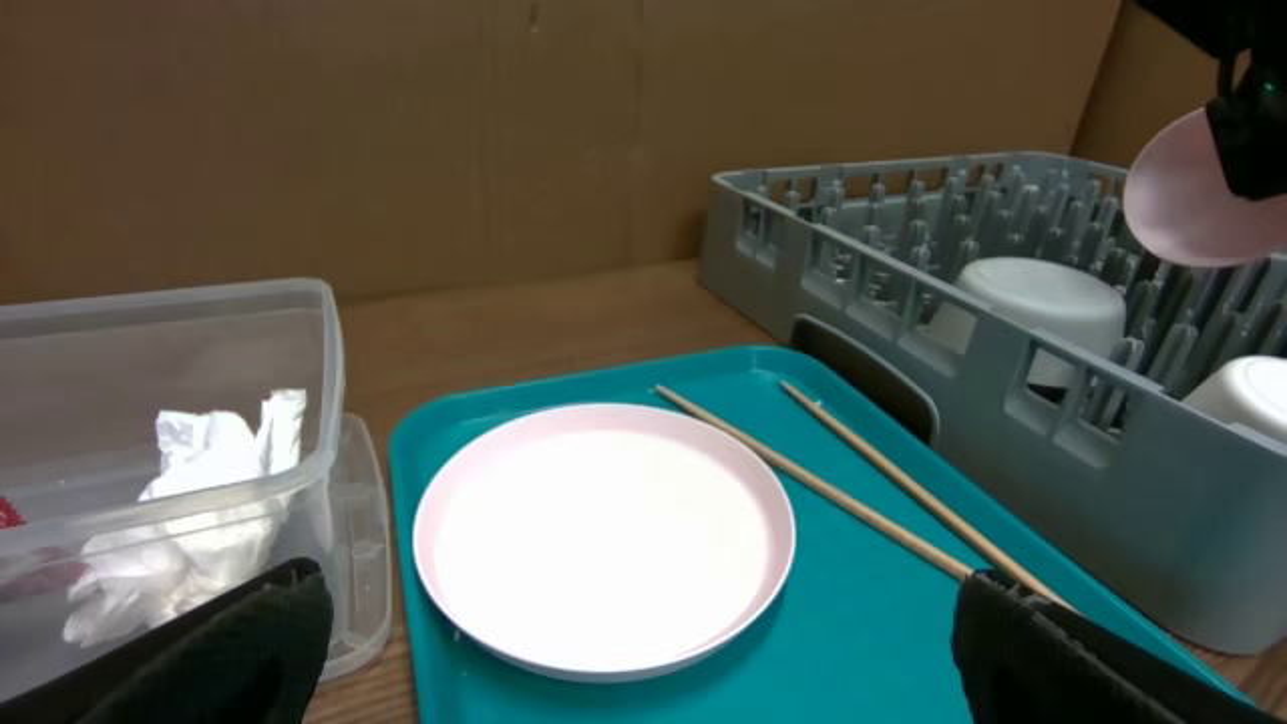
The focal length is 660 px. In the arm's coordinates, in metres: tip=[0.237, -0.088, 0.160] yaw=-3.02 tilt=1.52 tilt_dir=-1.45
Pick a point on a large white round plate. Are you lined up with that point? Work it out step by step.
Large white round plate: pixel (606, 531)
Where the gripper would land if it went straight down: below the image
Error right in the image ≈ -0.012 m
Error up in the image ≈ 0.187 m
Image right, in the arm's axes = (cos(yaw), sin(yaw)) = (cos(-3.02), sin(-3.02)) = (-0.993, -0.121)
Image up, in the arm's axes = (-sin(yaw), cos(yaw)) = (0.121, -0.993)
Move = error right * image right + error up * image up = -0.012 * (-0.993, -0.121) + 0.187 * (0.121, -0.993) = (0.035, -0.184) m
Goal = tip + move = (0.237, -0.088) + (0.035, -0.184) = (0.272, -0.272) m
Length of the move = sqrt(0.035^2 + (-0.184)^2) = 0.187 m
Lined up (within 0.02 m)? 0.187 >= 0.02, so no
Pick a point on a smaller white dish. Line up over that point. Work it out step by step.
Smaller white dish: pixel (1239, 395)
Where the gripper would land if it went straight down: below the image
Error right in the image ≈ 0.268 m
Error up in the image ≈ 0.181 m
Image right, in the arm's axes = (cos(yaw), sin(yaw)) = (cos(-3.02), sin(-3.02)) = (-0.993, -0.121)
Image up, in the arm's axes = (-sin(yaw), cos(yaw)) = (0.121, -0.993)
Move = error right * image right + error up * image up = 0.268 * (-0.993, -0.121) + 0.181 * (0.121, -0.993) = (-0.244, -0.212) m
Goal = tip + move = (0.237, -0.088) + (-0.244, -0.212) = (-0.007, -0.300) m
Length of the move = sqrt((-0.244)^2 + (-0.212)^2) = 0.323 m
Lined up before moving (within 0.02 m)? 0.323 >= 0.02, so no
